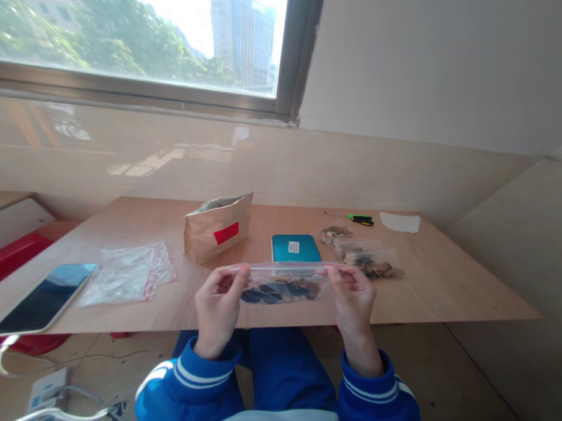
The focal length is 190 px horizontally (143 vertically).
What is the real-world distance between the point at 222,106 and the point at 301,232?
0.54 m

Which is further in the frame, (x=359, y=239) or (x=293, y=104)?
(x=359, y=239)

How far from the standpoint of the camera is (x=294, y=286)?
275 mm

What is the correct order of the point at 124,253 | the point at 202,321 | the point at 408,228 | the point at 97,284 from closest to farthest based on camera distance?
the point at 202,321 → the point at 97,284 → the point at 124,253 → the point at 408,228

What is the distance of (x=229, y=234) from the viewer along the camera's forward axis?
0.47 metres

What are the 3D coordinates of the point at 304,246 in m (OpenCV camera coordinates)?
(0.070, 0.140, 0.542)

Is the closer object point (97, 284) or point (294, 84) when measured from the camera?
point (97, 284)

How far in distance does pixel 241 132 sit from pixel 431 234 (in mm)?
1258

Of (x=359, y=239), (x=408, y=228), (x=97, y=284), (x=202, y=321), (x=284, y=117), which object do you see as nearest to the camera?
(x=202, y=321)

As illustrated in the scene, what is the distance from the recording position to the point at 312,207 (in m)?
0.78

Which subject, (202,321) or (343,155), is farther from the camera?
(343,155)

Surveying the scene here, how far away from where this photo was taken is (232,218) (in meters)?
0.42

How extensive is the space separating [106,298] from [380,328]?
3.454ft

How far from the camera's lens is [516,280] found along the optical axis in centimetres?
85.2

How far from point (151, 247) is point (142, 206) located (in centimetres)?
27.6

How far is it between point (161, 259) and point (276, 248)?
292mm

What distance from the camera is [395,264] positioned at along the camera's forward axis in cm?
51.5

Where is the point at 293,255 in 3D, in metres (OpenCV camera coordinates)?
(0.035, 0.165, 0.507)

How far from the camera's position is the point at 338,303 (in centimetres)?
25.4

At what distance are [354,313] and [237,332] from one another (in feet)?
1.17

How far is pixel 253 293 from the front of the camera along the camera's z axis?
0.28 metres

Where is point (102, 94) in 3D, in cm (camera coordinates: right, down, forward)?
(-44.2, -38.3, 48.0)

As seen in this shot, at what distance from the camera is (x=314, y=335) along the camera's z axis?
1.554 ft
